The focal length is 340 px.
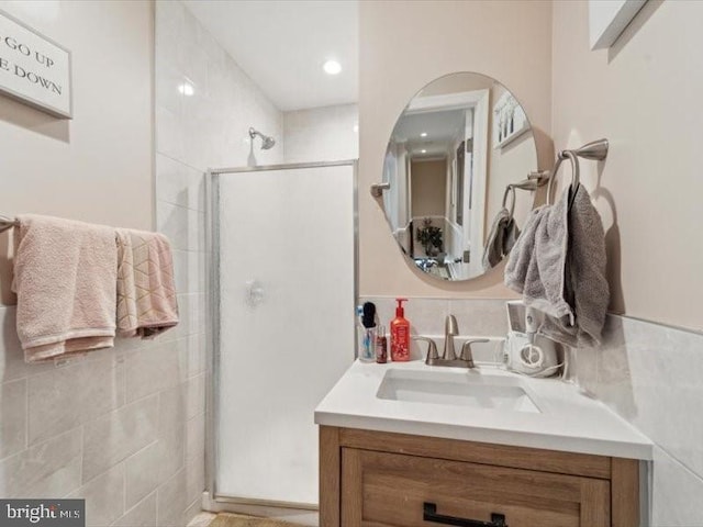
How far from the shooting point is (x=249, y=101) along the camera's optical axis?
206 cm

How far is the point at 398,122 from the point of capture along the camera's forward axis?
4.36 feet

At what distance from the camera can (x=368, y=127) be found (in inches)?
53.8

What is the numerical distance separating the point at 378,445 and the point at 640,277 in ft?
2.17

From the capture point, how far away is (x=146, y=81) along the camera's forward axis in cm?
130

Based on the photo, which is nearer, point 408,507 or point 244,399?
point 408,507

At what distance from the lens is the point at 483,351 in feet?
4.02

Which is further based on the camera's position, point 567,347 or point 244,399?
point 244,399

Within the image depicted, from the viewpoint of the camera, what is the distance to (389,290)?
1.34m

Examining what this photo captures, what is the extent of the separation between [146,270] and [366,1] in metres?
1.33

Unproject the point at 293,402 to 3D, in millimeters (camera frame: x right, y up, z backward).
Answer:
(-257, -620, -1512)

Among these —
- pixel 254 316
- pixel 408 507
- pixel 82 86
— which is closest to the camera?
pixel 408 507

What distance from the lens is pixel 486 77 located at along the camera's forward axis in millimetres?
1259

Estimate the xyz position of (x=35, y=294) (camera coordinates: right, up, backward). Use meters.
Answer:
(-0.77, -0.08, -0.83)

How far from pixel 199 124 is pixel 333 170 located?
2.30ft

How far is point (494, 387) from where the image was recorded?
1.07 metres

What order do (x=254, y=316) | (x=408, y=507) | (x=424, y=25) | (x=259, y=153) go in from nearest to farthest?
(x=408, y=507)
(x=424, y=25)
(x=254, y=316)
(x=259, y=153)

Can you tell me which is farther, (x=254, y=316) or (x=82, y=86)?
(x=254, y=316)

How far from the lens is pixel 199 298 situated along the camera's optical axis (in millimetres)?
1567

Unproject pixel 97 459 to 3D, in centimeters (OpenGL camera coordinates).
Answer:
(-82, -63, -109)

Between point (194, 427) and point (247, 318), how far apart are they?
54 cm

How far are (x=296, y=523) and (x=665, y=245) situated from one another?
169 cm

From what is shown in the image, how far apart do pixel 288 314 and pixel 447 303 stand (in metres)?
0.69
